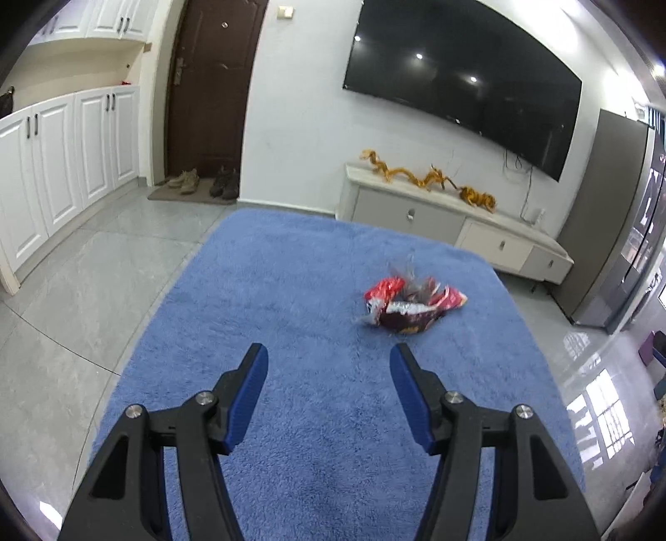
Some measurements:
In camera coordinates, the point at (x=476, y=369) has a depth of 0.278 metres.
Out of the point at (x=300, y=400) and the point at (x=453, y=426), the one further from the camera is the point at (x=300, y=400).
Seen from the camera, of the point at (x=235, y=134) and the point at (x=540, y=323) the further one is the point at (x=235, y=134).
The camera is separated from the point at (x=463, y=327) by 0.338 metres.
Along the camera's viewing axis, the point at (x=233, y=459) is 0.161 metres out.
